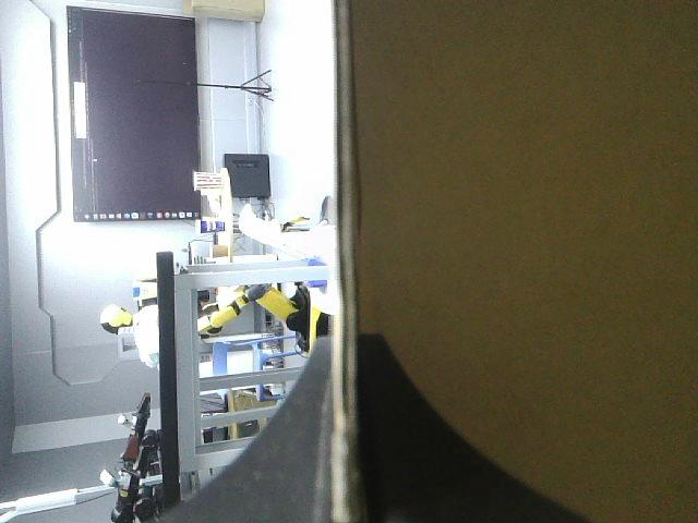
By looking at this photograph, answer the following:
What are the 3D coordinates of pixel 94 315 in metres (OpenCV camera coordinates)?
(-2.036, 0.658, 4.425)

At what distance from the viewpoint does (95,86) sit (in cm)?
440.0

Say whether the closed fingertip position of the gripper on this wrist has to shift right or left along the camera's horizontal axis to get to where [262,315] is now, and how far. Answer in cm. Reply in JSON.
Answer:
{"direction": "left", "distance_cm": 68.1}

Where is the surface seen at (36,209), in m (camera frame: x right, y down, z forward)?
(-2.429, -0.198, 4.297)

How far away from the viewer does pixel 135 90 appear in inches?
177.57

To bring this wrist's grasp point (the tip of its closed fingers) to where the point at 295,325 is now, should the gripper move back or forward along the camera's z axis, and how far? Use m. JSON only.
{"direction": "forward", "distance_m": 3.630}

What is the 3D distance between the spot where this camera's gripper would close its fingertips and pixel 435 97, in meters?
0.069

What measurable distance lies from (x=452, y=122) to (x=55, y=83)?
4.926 metres

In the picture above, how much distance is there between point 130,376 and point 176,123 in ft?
7.093

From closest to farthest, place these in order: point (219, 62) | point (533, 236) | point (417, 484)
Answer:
point (417, 484), point (533, 236), point (219, 62)

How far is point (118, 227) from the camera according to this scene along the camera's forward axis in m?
4.475

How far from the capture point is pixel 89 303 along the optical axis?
4.415 m

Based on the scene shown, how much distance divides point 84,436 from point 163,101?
9.198 feet

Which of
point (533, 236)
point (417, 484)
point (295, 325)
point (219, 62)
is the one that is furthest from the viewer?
point (219, 62)

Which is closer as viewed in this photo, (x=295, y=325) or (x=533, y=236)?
(x=533, y=236)

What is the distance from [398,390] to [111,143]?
15.807 ft

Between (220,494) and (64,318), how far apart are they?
16.040ft

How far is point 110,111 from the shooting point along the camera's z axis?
14.567 feet

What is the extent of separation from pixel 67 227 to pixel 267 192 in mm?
1679

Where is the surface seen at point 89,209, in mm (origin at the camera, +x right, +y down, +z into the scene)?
(-2061, -203, 4400)

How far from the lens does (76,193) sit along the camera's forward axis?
4.371m

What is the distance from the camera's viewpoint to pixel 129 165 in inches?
176.85

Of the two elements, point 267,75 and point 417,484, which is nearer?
point 417,484

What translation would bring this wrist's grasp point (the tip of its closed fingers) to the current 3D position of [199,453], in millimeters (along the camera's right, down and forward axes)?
(-494, 712, 1719)

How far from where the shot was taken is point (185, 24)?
4666mm

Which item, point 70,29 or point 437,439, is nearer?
point 437,439

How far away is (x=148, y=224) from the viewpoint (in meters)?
4.553
